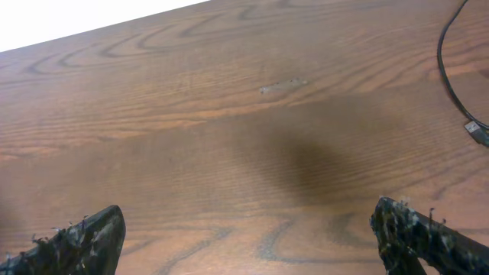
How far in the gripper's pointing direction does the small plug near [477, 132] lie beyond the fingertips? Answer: Approximately 235 millimeters.
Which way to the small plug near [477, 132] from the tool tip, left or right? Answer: Right.
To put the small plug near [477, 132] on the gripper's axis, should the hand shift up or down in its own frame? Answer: Down.
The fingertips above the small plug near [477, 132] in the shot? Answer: No.
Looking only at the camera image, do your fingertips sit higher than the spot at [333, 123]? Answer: No.
